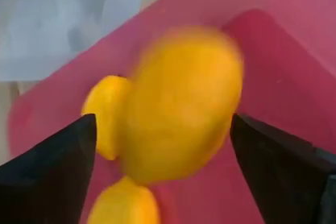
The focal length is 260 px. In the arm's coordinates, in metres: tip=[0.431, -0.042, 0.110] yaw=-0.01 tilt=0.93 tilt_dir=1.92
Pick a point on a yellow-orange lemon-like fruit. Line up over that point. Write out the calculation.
Yellow-orange lemon-like fruit: pixel (183, 103)
Spot straight below the gripper: (170, 125)
Offset right in the picture ≈ 0.007 m
Offset up in the picture ≈ 0.008 m
Picture right, in the arm's axes = (cos(yaw), sin(yaw)) = (cos(-0.01), sin(-0.01)) = (1.000, -0.010)
Picture up, in the arm's axes = (-sin(yaw), cos(yaw)) = (0.010, 1.000)
Move = offset right × picture right + offset up × picture up = 0.007 × (1.000, -0.010) + 0.008 × (0.010, 1.000) = (0.007, 0.008) m
Goal = tip + move = (0.431, -0.042) + (0.007, 0.008) = (0.438, -0.034) m
Distance to move = √(0.007² + 0.008²) = 0.011 m
Already lined up (within 0.02 m)? 0.011 < 0.02, so yes
